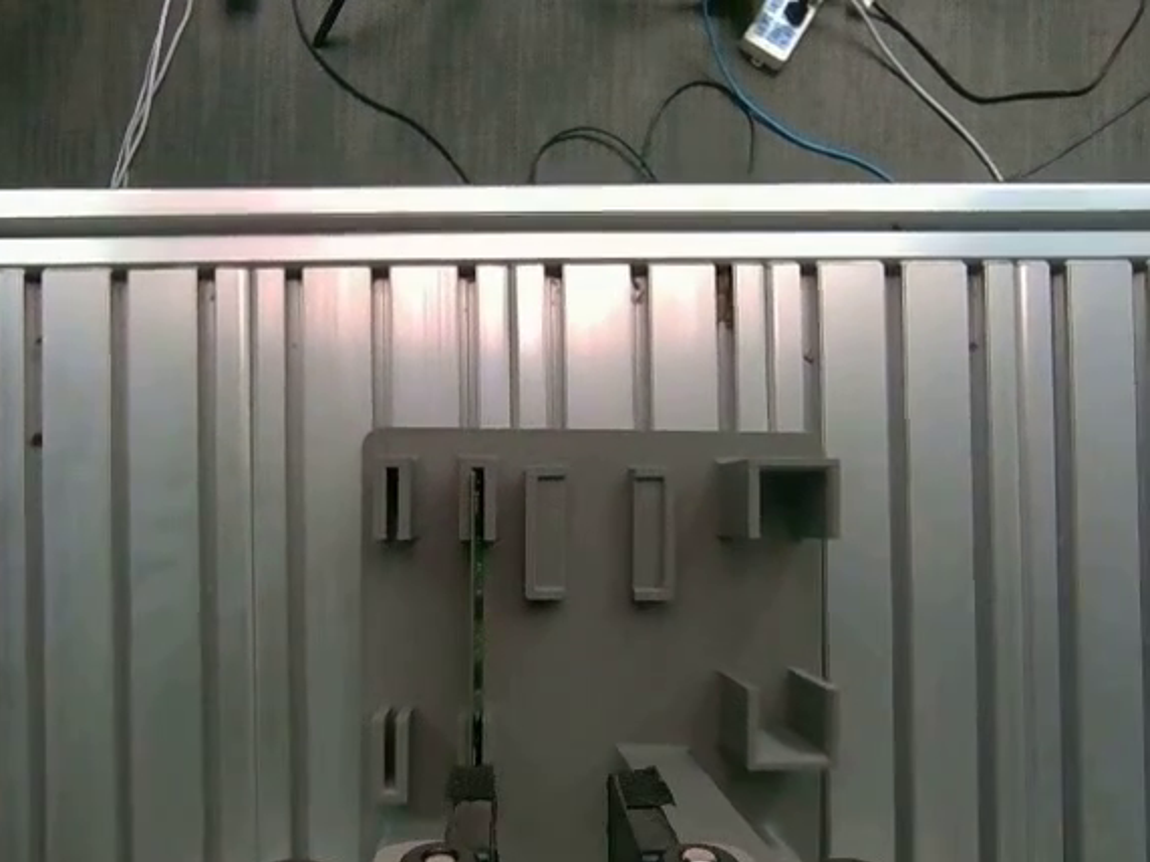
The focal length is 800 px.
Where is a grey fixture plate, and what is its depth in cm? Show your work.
Position in the image: (619, 603)
Edge pixels: (365, 670), (819, 675)
Size in pixels = sqrt((819 - 365)**2 + (675 - 670)**2) = 454 px
Physical size ~ 20.4 cm
Distance = focal length * physical size / size in pixels = 800 * 20.4 / 454 = 35.9 cm
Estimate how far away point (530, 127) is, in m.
1.211
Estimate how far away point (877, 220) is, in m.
0.373
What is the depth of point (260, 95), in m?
1.207
